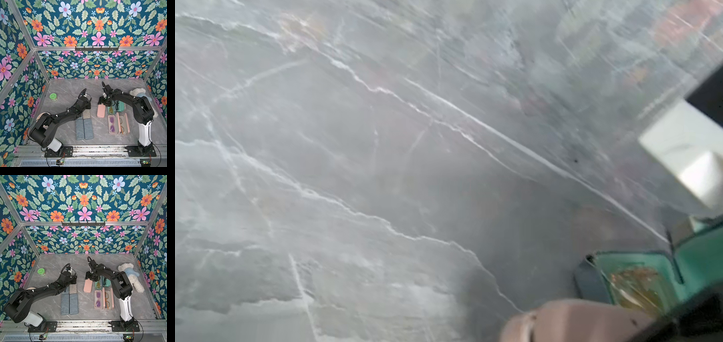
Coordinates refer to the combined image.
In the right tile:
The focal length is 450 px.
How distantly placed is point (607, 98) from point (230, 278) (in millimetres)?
312

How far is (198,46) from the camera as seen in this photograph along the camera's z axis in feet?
0.772

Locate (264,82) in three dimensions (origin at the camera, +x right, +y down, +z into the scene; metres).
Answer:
(-0.104, -0.046, 0.243)

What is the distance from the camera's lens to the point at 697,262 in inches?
11.16

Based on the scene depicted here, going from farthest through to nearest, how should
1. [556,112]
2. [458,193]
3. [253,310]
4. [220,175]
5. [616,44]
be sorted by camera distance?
1. [616,44]
2. [556,112]
3. [458,193]
4. [220,175]
5. [253,310]

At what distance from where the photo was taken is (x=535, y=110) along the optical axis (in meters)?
0.338

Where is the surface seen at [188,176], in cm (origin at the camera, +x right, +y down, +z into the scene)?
(-12.3, 0.2, 19.6)

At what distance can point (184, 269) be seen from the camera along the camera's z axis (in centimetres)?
17.4

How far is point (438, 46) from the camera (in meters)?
0.327

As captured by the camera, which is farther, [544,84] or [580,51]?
[580,51]

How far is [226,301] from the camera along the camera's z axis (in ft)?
0.576

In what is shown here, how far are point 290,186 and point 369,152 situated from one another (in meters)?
0.052

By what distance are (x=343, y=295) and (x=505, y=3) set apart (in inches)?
10.79

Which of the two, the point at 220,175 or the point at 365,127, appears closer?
the point at 220,175

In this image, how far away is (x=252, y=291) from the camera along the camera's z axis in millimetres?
182

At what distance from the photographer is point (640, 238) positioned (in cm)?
32.0

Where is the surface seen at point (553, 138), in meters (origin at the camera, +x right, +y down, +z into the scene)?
(0.068, -0.019, 0.331)

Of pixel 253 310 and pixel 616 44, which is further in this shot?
pixel 616 44

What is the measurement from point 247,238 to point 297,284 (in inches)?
1.23

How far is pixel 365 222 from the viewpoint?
0.227 metres

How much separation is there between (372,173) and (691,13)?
1.414 ft

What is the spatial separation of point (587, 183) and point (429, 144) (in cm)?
11.6

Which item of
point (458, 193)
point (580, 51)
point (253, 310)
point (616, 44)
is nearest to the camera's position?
point (253, 310)
